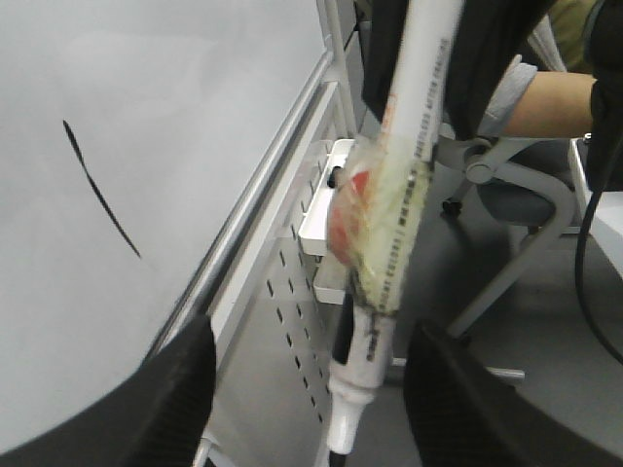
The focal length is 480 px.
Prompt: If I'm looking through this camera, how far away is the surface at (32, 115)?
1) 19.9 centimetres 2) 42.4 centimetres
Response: 1

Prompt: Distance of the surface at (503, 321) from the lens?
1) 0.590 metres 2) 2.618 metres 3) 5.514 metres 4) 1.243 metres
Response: 4

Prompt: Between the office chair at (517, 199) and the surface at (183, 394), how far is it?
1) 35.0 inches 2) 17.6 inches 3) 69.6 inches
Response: 1

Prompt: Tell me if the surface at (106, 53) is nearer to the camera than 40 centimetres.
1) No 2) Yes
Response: 2

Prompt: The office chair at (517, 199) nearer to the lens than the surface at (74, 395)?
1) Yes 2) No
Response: 2

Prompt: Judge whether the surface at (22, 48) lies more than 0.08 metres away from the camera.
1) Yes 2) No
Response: 1

